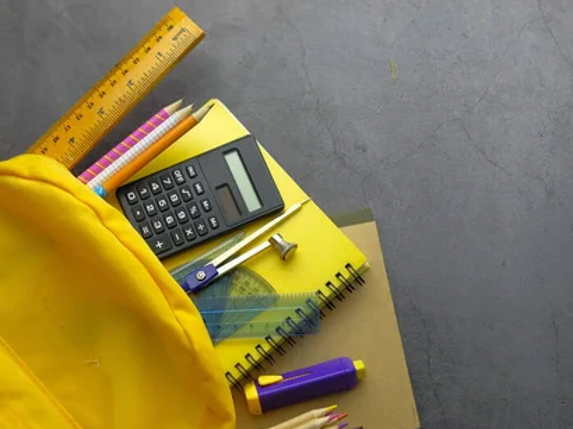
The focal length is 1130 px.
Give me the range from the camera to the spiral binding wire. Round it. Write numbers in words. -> Thirty-six inches
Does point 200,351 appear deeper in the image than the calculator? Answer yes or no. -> No
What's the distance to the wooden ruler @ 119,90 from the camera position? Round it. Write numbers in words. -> Thirty-eight inches
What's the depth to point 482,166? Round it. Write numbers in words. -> Forty-one inches
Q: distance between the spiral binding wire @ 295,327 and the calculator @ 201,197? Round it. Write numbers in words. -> Five inches
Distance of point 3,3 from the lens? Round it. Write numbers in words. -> Forty inches
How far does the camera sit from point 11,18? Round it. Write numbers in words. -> Forty inches
